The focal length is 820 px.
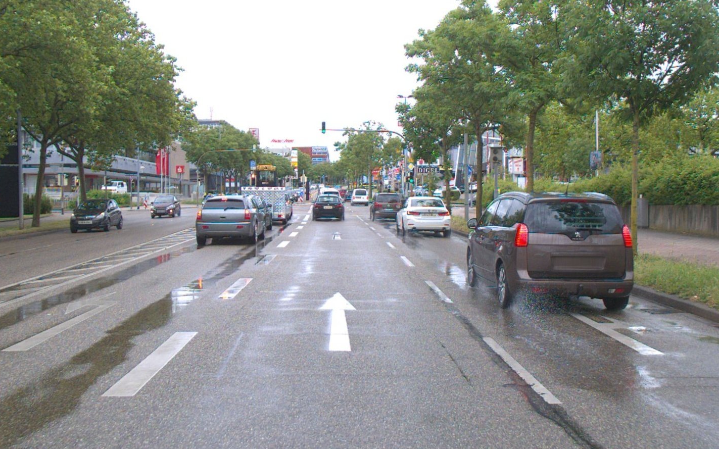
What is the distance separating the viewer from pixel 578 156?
220ft

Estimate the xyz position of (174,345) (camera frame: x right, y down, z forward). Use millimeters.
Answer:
(-1888, 1173, 8348)

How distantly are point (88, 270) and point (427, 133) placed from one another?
34.1 meters

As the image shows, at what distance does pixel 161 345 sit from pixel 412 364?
2645 mm

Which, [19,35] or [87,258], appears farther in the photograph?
[19,35]

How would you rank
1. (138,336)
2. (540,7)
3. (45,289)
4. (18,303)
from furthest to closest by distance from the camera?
(540,7)
(45,289)
(18,303)
(138,336)

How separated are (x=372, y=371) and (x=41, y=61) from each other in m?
31.4

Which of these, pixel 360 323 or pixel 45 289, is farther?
pixel 45 289

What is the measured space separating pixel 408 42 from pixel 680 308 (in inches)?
847

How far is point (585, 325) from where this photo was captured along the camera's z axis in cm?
1017

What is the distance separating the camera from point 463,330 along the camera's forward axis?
9563 millimetres

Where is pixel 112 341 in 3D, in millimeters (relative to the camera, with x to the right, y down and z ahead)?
(-2584, 1166, 8575)

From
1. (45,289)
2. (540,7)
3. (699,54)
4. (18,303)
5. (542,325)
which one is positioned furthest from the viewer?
(540,7)

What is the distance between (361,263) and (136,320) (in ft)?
29.6

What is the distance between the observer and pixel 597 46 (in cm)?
1557

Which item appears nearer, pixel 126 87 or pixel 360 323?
pixel 360 323

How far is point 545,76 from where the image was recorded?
24.9 m

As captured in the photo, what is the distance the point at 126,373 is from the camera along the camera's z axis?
23.1ft

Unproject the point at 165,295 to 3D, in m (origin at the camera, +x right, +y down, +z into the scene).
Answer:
(-2.99, 1.04, 12.61)

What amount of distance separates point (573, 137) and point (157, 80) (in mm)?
39725

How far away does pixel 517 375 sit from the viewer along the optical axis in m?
7.11

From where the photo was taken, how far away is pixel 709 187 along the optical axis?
2537cm

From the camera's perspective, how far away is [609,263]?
10.6 meters
